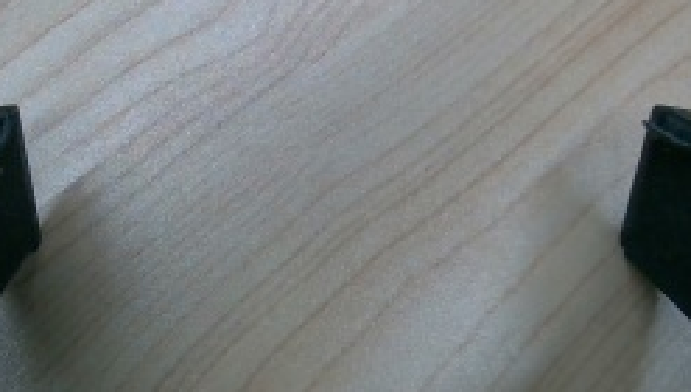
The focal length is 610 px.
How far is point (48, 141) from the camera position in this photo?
0.096m

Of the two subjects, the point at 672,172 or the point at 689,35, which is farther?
the point at 689,35

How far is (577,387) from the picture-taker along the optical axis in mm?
93

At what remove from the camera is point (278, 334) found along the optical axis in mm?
91

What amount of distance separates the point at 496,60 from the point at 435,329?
0.048 m

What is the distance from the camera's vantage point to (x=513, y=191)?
10.2cm

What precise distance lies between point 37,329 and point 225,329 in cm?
2.8

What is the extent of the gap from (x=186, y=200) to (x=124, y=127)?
1.7 cm

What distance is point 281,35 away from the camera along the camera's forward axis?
0.350 feet

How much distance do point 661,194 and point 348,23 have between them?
57 mm

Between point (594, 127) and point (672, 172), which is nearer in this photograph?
point (672, 172)

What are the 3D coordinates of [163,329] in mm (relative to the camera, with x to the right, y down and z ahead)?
(-27, 20, 89)

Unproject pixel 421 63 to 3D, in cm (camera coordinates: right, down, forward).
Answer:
(1.3, -2.4, 10.8)

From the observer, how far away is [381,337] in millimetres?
92

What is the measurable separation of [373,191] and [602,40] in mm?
52

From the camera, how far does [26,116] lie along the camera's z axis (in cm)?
9.7

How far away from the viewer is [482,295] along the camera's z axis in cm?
9.6

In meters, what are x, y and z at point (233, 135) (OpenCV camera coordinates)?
(-0.019, -0.010, 0.100)

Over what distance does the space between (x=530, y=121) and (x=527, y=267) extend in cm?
2.5

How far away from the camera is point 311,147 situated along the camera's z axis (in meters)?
0.100
